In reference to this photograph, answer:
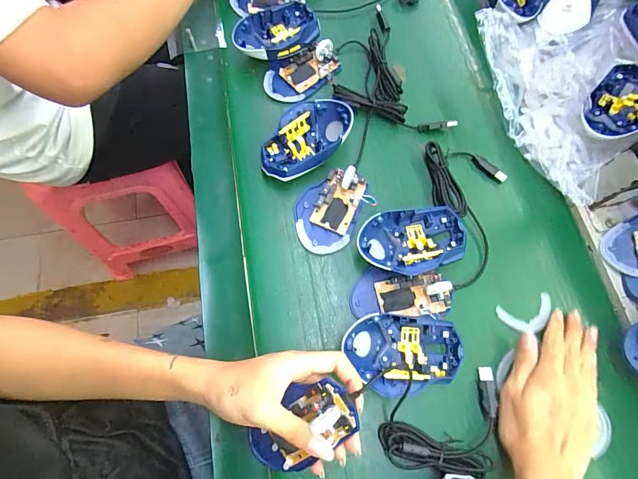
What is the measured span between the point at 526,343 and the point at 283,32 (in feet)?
1.581

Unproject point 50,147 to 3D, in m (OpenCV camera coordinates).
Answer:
(-0.425, -0.145, 0.584)

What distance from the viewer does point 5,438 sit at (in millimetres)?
284

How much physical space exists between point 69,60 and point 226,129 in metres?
0.175

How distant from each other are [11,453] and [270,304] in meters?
0.236

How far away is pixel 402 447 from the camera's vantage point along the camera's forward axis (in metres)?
0.343

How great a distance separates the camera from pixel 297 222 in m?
0.429

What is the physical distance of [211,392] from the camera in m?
0.308

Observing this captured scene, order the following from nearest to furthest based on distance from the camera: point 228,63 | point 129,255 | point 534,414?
point 534,414 → point 228,63 → point 129,255

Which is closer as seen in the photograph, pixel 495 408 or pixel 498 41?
pixel 495 408

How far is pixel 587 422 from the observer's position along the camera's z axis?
32.9 cm

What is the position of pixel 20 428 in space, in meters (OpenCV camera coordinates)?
(-0.245, 0.155, 0.303)

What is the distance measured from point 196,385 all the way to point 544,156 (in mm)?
463

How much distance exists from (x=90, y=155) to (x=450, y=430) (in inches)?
26.79

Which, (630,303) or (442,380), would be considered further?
(630,303)

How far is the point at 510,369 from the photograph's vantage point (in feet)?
1.220

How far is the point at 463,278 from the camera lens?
1.357 ft

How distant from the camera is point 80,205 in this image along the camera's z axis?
80.0 cm

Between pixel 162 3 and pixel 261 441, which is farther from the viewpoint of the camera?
pixel 162 3

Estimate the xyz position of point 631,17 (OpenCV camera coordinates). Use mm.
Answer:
(397, -281, 468)

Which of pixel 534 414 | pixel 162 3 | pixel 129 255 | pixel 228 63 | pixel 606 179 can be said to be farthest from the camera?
pixel 129 255

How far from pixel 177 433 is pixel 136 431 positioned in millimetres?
45

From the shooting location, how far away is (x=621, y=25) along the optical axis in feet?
1.561
